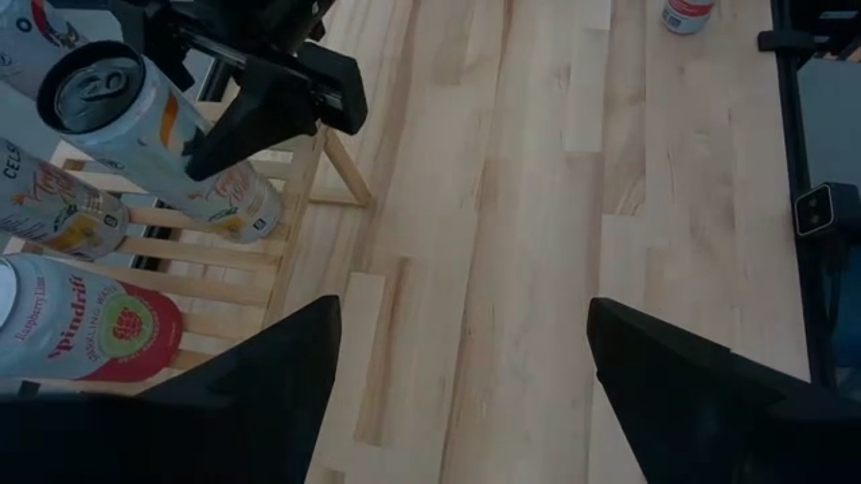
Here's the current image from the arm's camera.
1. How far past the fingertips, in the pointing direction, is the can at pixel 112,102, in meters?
It's 0.115 meters.
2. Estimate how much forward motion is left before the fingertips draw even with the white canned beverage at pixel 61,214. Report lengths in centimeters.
19.6 centimeters along the approach axis.
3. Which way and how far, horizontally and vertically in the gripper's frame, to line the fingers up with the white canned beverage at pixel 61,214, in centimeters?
Go 27.4 centimeters left and 2.7 centimeters down.
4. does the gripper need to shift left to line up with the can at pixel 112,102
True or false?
True
